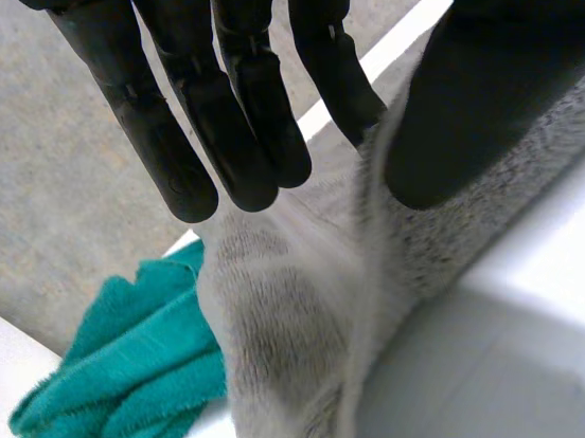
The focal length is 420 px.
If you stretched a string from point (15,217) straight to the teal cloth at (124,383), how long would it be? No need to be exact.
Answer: 18 inches
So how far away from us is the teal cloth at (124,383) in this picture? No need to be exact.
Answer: 9 inches
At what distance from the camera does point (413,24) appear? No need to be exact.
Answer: 23 inches
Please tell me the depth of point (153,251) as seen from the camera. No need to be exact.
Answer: 25 inches
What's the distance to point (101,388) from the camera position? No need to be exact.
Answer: 9 inches
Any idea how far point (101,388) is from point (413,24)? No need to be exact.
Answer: 23 inches
